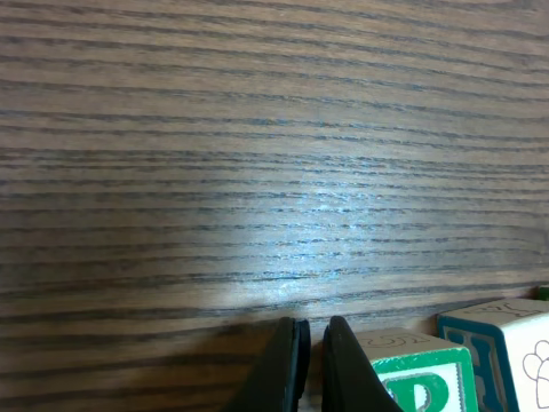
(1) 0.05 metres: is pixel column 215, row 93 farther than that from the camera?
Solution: Yes
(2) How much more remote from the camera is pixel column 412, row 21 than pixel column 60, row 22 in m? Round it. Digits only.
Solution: 0.02
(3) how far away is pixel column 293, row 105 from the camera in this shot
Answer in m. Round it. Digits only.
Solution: 0.12
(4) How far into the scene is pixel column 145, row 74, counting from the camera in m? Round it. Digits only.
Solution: 0.12
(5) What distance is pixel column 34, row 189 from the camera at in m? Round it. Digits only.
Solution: 0.11
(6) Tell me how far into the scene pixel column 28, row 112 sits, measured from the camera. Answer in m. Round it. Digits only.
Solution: 0.11
